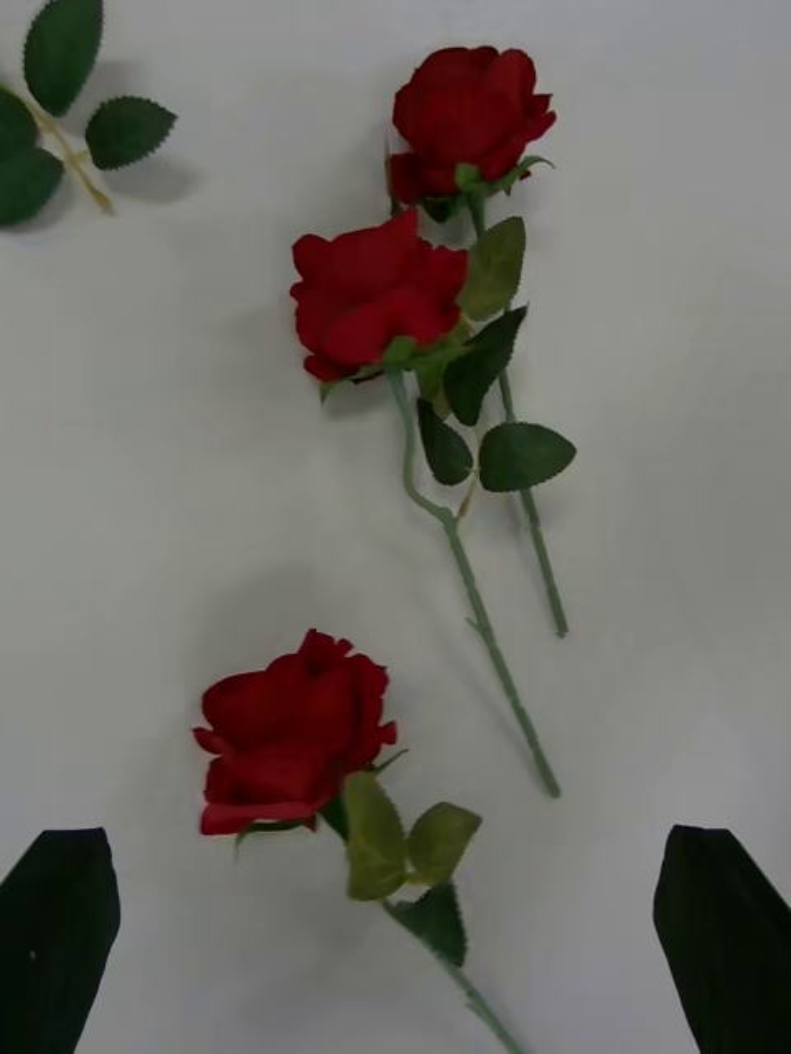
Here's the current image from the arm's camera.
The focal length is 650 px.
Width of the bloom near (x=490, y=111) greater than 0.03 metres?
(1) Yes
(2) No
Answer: (1)
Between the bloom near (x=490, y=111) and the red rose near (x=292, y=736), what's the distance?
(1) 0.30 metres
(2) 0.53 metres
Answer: (1)
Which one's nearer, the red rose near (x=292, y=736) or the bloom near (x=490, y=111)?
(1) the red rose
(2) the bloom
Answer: (1)
